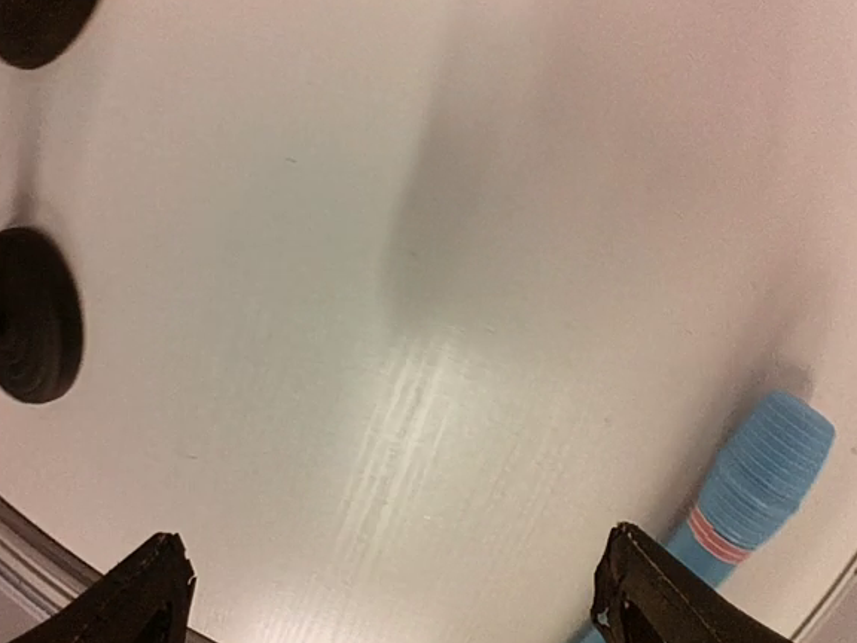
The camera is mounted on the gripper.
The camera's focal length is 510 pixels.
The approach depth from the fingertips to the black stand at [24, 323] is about 15.9 cm.
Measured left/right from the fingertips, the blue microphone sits 14.6 cm right.
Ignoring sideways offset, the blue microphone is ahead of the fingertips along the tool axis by 5.1 cm.
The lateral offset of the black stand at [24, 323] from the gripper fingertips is 21.6 cm left.
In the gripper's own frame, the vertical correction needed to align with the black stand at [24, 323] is 3.1 cm down.
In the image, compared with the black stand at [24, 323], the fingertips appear lower.
